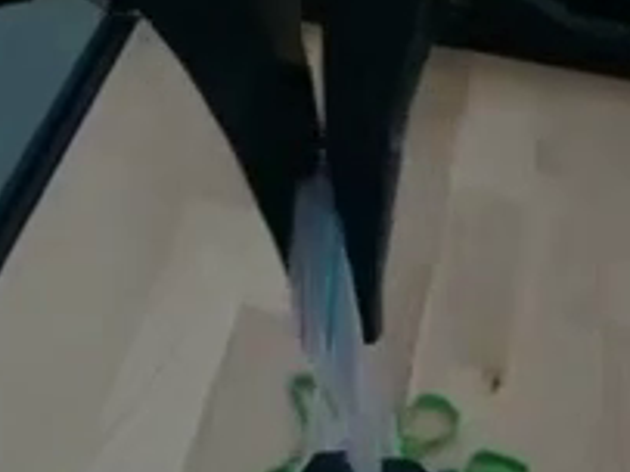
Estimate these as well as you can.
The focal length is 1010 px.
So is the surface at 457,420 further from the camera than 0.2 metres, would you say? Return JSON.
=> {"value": true}
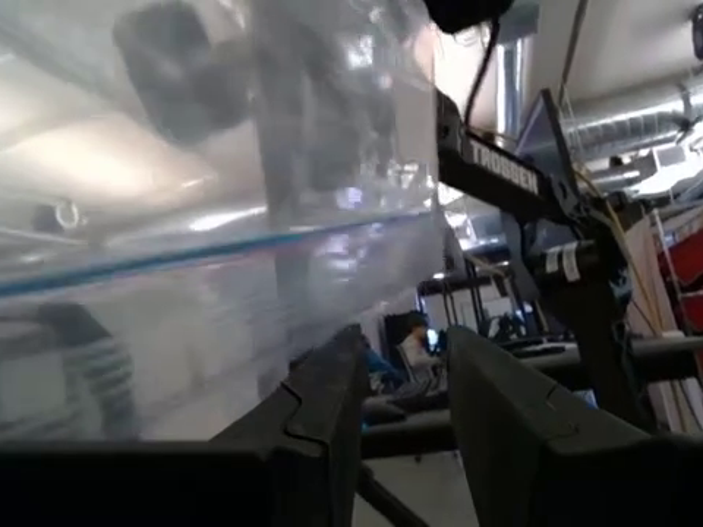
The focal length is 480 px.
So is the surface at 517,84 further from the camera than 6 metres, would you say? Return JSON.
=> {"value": false}
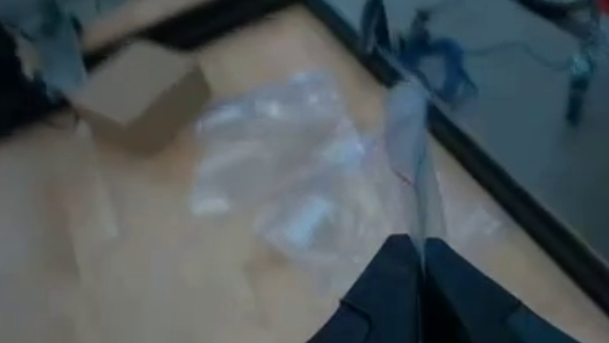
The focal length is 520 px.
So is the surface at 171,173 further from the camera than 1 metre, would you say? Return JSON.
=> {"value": false}
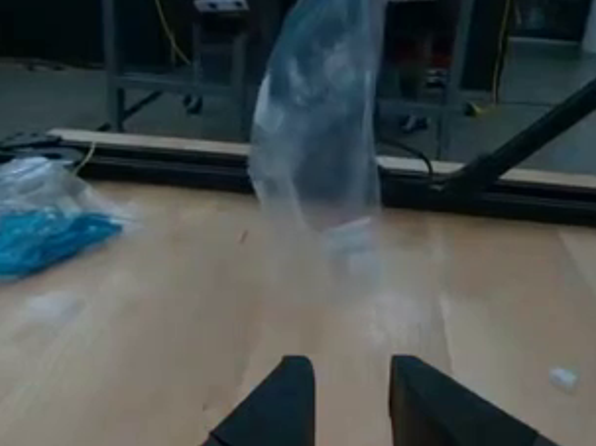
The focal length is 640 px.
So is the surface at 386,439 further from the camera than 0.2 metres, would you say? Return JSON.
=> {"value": true}
